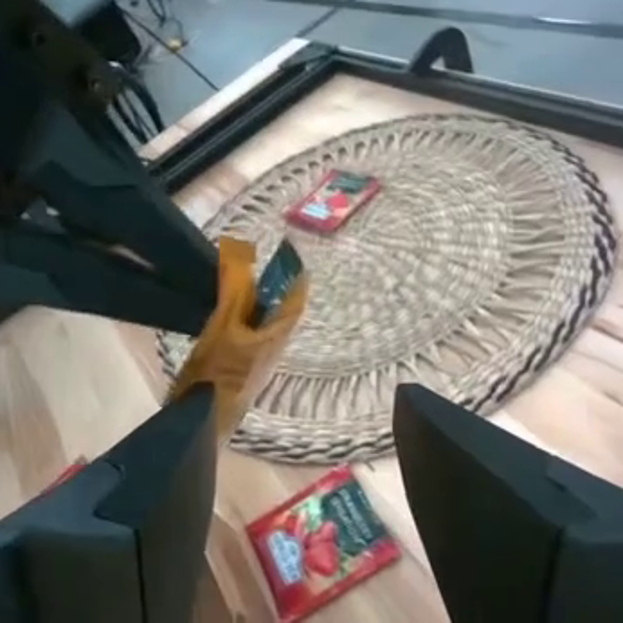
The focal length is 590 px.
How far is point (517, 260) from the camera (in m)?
0.403
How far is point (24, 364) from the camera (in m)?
0.580
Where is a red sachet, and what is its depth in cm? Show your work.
Position in the image: (323, 541)
Edge pixels: (266, 577), (371, 510)
Size in pixels = sqrt((371 - 266)**2 + (577 - 510)**2) = 125 px
True size ~ 7.0 cm
Depth = focal length * true size / size in pixels = 590 * 7.0 / 125 = 33.0 cm
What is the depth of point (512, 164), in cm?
46.5
